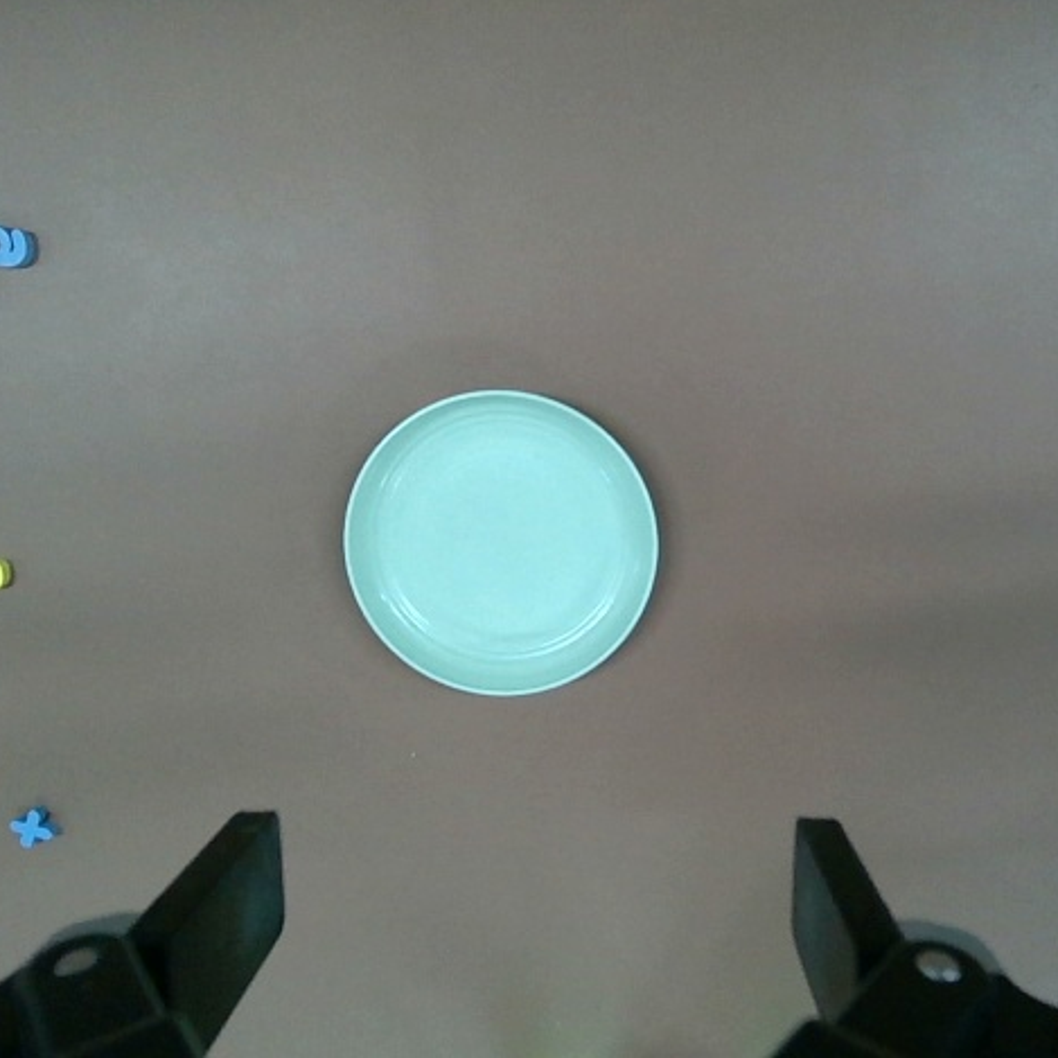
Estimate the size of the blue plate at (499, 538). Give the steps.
Physical size ≈ 19.9 cm
Edges: (346, 542), (657, 542)
Size in pixels = 657 - 346 = 311 px
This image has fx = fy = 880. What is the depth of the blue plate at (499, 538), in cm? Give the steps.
Distance from the camera = focal length * physical size / size in pixels = 880 * 19.9 / 311 = 56.3 cm
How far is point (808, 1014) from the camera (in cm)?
64.7
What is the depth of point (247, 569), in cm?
58.5
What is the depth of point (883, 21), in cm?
51.7
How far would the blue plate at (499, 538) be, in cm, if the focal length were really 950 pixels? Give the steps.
Distance from the camera = focal length * physical size / size in pixels = 950 * 19.9 / 311 = 60.8 cm
